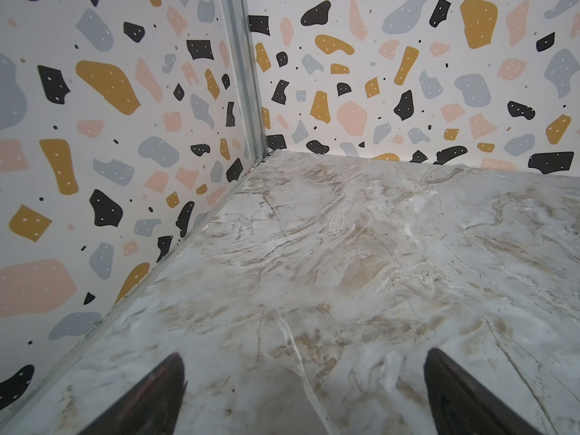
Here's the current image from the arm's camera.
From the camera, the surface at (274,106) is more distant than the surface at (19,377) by 268 millimeters.
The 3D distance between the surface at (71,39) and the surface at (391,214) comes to 378 millimeters.
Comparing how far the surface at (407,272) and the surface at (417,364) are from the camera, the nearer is the surface at (417,364).
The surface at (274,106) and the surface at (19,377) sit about 490 millimeters from each other.
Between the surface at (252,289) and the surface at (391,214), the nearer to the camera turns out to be the surface at (252,289).
